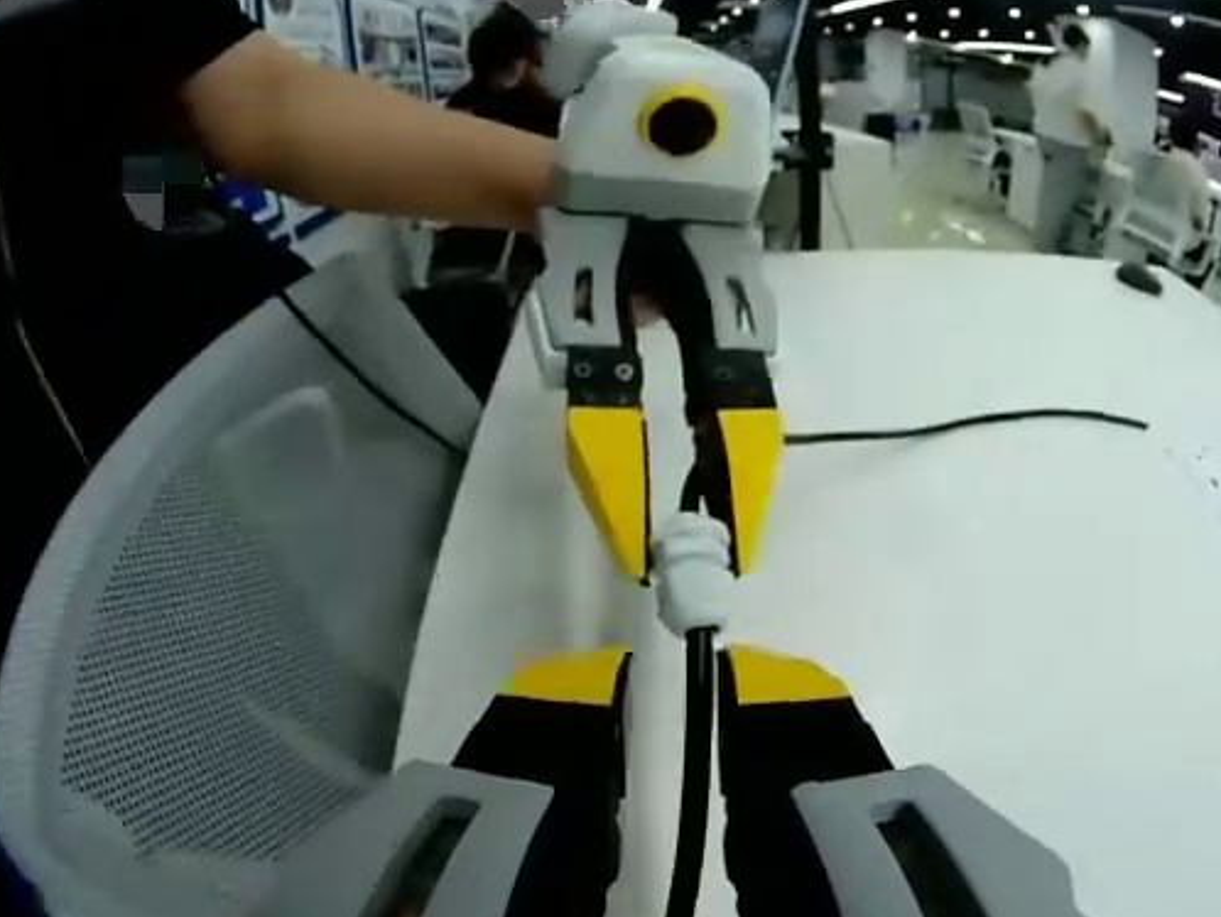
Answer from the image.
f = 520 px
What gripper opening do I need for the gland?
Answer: 0.8 in
